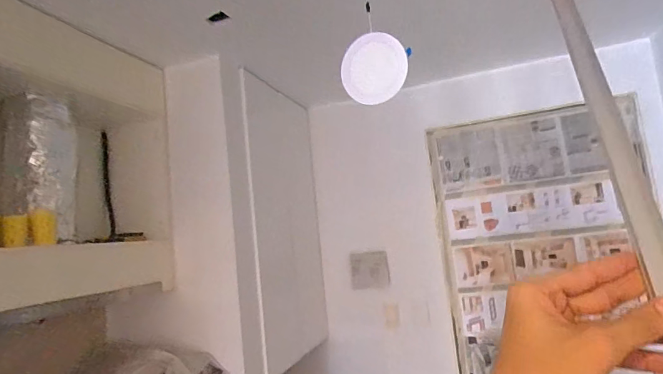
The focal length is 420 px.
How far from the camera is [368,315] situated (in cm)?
254.6

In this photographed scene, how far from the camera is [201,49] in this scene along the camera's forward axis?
188.1 cm

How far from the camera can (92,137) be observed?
5.888 ft

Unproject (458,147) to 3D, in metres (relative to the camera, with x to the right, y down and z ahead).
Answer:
(0.712, -0.219, 2.344)

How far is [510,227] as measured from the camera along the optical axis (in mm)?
2242

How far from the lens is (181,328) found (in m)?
1.64

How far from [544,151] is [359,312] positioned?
140.0cm

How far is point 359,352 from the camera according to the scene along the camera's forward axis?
2534mm

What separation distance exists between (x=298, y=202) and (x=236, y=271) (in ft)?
2.59

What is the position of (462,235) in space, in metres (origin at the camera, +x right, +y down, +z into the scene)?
(0.726, 0.268, 2.319)

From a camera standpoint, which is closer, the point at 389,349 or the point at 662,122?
the point at 662,122

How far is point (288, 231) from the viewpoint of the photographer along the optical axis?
2.30 meters

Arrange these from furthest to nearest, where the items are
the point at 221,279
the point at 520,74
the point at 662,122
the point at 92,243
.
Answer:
the point at 520,74
the point at 662,122
the point at 221,279
the point at 92,243

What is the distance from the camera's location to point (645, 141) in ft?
6.92

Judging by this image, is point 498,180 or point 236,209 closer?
point 236,209

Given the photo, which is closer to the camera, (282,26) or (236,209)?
(236,209)

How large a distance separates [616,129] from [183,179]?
2.10 metres

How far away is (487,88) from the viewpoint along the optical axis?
2.46 meters

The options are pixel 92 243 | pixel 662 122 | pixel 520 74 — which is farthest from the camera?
pixel 520 74

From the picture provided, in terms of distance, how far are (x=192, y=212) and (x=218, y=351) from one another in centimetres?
58.4

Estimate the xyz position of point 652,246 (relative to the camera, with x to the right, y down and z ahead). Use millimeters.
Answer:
(1549, 285, 2021)

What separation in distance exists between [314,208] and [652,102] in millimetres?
1870

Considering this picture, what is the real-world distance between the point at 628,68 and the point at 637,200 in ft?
2.20
